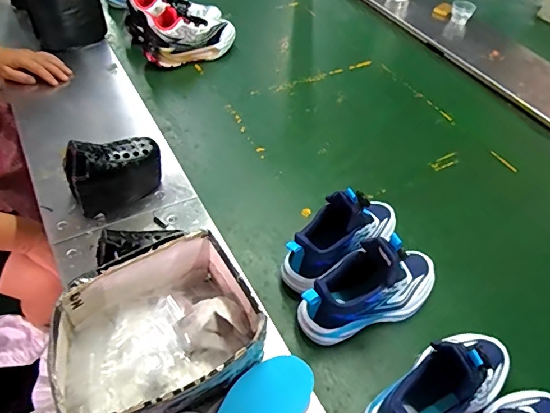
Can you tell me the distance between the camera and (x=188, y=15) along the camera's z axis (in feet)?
3.302

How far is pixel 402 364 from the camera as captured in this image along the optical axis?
0.597 m

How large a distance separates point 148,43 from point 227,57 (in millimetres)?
190

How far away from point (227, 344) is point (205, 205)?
29.2 cm

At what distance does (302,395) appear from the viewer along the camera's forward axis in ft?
1.718

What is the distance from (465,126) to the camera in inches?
38.19

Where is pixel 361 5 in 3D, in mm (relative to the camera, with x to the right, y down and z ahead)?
(274, -635, 1398)

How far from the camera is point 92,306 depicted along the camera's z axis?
0.500 meters

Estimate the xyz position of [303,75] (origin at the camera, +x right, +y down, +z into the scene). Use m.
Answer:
(0.069, -0.319, 1.074)

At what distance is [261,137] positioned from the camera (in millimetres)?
903

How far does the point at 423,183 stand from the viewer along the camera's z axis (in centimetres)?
85.5

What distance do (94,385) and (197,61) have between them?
2.635ft

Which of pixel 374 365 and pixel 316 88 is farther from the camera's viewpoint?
pixel 316 88

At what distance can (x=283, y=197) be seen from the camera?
0.794 metres

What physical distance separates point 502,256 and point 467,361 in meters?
0.363

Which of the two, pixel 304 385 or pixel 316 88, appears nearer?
pixel 304 385

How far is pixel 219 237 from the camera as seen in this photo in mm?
707

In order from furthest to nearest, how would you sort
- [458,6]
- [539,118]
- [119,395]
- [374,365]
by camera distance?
[458,6], [539,118], [374,365], [119,395]

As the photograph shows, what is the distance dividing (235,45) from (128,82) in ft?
1.072

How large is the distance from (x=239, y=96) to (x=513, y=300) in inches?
26.37

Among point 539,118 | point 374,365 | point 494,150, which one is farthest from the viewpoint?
point 539,118

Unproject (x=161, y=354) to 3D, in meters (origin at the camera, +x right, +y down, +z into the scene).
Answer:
(-0.124, 0.163, 0.484)
